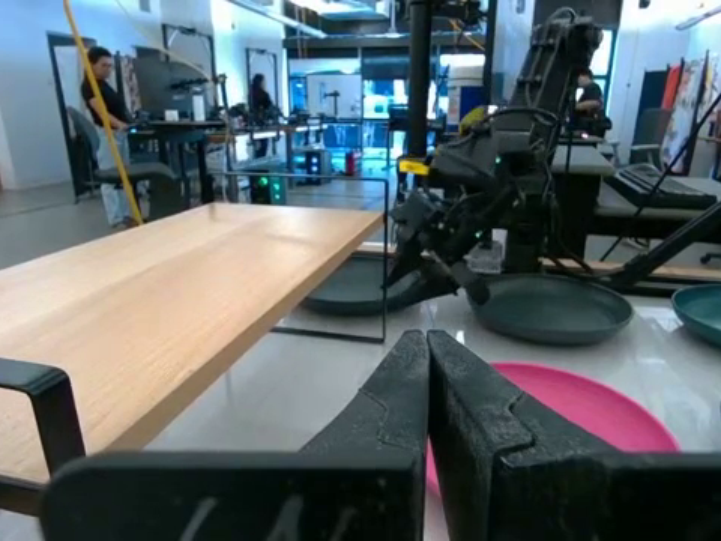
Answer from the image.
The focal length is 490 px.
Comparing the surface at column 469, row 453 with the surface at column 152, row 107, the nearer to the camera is the surface at column 469, row 453.
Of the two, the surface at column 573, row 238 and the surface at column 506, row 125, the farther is the surface at column 573, row 238.
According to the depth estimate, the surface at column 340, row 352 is 53.3 cm from the camera.
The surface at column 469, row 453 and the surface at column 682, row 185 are 121.1 cm apart.
